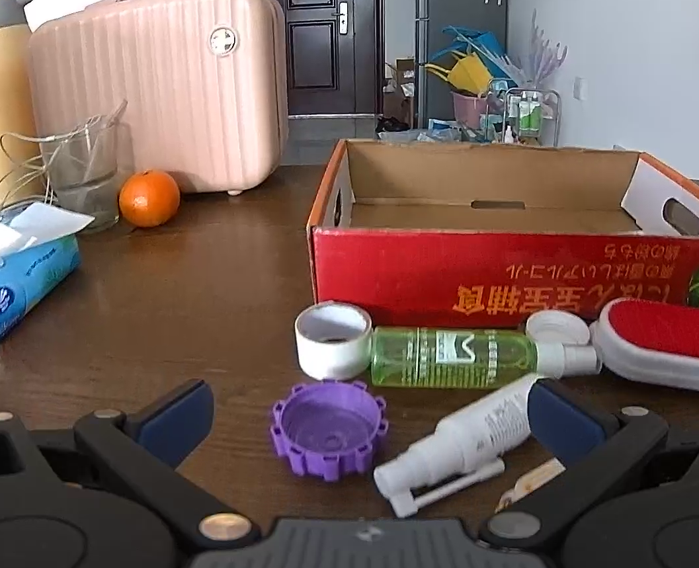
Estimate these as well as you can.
The green bottle at column 451, row 358 and the tape roll at column 332, row 347 sit about 64 mm from each other.
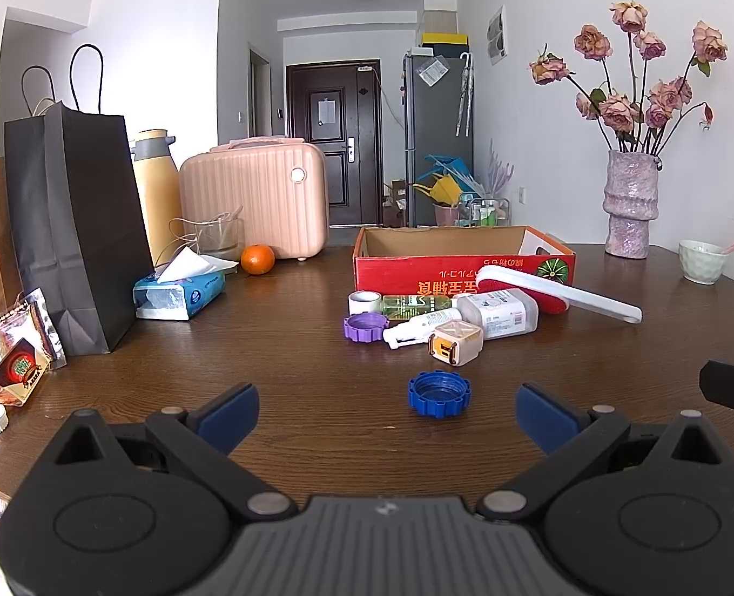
The beige cube at column 457, row 344 and the red box at column 461, row 272 sit about 179 mm from each other.
